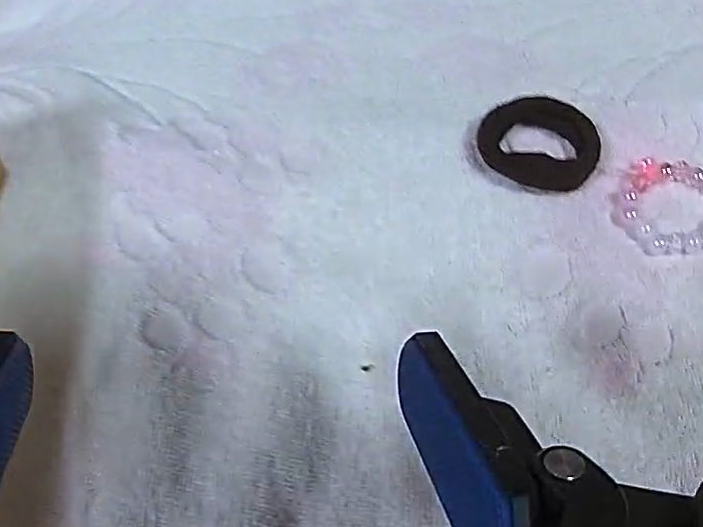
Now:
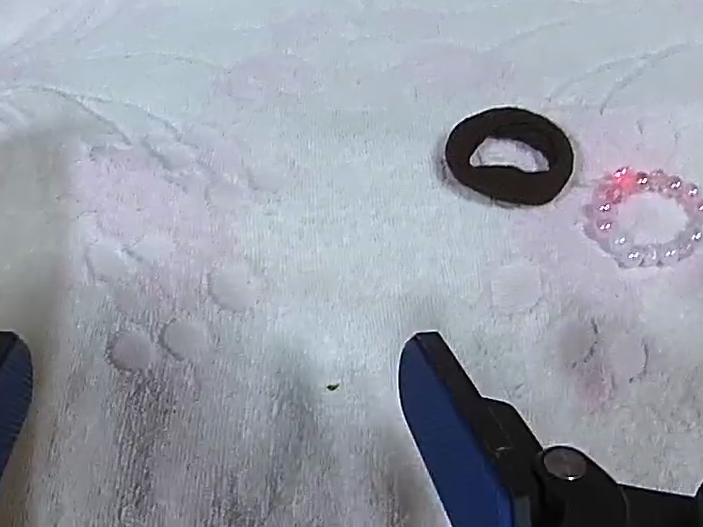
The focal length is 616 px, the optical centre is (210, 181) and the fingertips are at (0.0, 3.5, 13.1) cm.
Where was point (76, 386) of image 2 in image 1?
[109, 365]
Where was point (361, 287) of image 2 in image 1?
[393, 269]
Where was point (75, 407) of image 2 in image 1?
[108, 387]
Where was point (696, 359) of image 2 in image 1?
out of view
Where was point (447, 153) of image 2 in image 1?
[478, 139]
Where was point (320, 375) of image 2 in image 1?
[354, 356]
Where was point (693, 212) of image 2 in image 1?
out of view
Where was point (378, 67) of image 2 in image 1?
[406, 55]
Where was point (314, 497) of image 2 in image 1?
[351, 476]
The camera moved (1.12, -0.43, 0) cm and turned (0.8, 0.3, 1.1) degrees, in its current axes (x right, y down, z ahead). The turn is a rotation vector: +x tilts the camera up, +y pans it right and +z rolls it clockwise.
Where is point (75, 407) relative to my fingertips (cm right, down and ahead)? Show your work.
Match in image 1: (108, 387)
Lens distortion: too large to triangulate
Depth ~ 18.9 cm
Right of the camera ~ -4.4 cm
Down from the camera ~ 7.4 cm
Offset = (right, down, depth) - fingertips = (-4.4, 7.4, 18.9) - (0.0, 3.5, 13.1) = (-4.4, 3.9, 5.8) cm
Between the fingers? no
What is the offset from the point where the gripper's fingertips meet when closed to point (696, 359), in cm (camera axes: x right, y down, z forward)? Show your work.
Match in image 1: out of view, so can't triangulate
Depth ~ 14.2 cm
Right of the camera ~ 15.2 cm
Down from the camera ~ 5.6 cm
Offset = (right, down, depth) - fingertips = (15.2, 5.6, 14.2) - (0.0, 3.5, 13.1) = (15.2, 2.1, 1.1) cm
Between the fingers? no
